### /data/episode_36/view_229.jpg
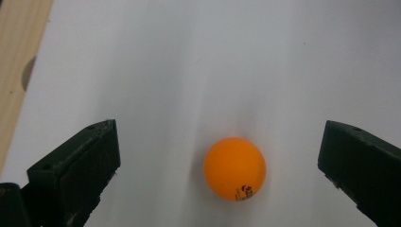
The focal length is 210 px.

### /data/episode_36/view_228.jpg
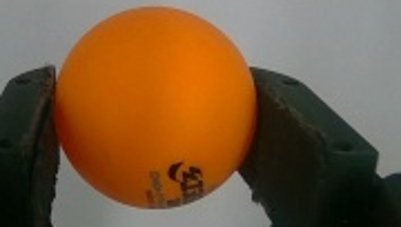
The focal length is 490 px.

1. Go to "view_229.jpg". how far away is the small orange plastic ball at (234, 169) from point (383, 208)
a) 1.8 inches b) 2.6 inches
b
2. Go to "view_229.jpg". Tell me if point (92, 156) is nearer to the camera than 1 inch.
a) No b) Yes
a
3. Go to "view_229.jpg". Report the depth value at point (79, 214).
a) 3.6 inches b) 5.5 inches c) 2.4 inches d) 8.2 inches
c
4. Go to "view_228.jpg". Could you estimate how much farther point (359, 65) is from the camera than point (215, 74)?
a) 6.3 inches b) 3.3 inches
a
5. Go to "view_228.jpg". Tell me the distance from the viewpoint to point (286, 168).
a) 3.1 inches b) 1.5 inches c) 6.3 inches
a
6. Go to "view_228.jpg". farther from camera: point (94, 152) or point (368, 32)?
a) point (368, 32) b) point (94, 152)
a
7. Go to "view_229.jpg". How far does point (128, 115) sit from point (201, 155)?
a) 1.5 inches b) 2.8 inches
b
